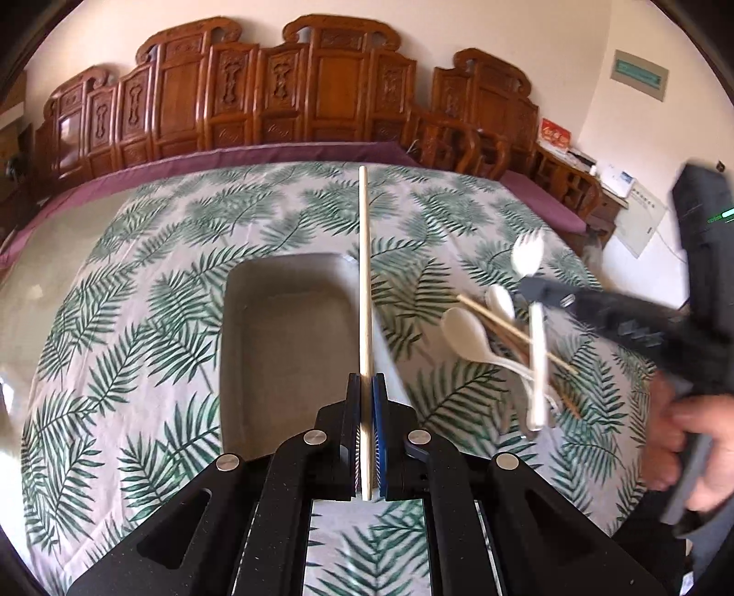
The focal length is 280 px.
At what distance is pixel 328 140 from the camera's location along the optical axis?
1039 mm

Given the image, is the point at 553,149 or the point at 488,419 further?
the point at 553,149

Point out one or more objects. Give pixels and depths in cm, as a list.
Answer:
- grey tray (284, 349): 24.5 cm

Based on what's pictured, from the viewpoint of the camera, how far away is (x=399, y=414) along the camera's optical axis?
0.09 metres

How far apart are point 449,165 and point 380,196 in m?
0.50

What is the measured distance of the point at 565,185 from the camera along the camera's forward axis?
1062 millimetres

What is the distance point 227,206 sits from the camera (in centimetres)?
40.0

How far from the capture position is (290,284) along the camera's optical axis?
272 millimetres

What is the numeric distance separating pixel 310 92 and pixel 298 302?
110.4cm

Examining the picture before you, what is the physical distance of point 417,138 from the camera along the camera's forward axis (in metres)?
1.00

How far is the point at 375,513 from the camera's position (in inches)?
6.50

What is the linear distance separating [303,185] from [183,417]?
431 millimetres

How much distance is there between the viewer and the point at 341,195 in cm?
46.1

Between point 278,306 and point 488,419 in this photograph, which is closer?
point 488,419

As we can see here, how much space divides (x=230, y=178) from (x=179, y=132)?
2.630 feet

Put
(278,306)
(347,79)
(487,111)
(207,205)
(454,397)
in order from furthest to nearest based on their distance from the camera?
(487,111), (347,79), (207,205), (278,306), (454,397)

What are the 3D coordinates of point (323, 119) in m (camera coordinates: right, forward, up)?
(-0.181, 0.980, 0.811)

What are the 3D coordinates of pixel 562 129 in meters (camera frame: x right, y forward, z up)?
(1.201, 1.142, 1.122)
